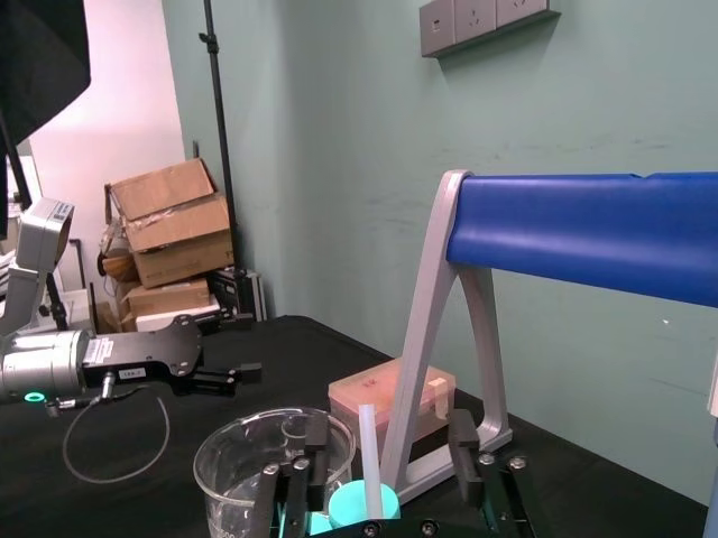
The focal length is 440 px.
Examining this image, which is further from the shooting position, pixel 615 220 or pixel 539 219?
pixel 539 219

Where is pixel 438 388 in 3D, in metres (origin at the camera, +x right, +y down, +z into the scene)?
(0.079, 0.119, 0.468)

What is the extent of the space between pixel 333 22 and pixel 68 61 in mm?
655

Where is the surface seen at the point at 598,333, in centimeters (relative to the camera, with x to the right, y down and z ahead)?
(36.2, 8.9, 67.7)

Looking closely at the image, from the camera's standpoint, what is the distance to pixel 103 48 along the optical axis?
2.246m

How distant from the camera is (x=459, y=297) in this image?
0.907 meters

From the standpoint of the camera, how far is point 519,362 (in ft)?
2.660

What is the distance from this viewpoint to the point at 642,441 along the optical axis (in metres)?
0.649

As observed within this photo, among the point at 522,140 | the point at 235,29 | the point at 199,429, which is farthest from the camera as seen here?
the point at 235,29

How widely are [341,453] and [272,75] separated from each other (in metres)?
1.395

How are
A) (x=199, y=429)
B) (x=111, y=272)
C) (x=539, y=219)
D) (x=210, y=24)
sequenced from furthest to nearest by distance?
(x=111, y=272) > (x=210, y=24) > (x=199, y=429) > (x=539, y=219)

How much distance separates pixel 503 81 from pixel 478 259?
0.532 m

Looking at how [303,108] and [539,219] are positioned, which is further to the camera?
[303,108]

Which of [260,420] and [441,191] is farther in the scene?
[441,191]

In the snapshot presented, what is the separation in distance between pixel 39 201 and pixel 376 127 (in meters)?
0.820

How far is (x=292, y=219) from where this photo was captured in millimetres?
1485

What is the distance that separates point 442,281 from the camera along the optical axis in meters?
0.353

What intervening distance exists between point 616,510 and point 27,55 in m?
1.410

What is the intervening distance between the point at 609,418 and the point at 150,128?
8.318 ft

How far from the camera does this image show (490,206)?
325 millimetres

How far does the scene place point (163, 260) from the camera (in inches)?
68.22

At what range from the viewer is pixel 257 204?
171.8 cm

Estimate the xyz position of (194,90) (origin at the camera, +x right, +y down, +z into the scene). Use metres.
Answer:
(-0.830, -0.916, 2.158)
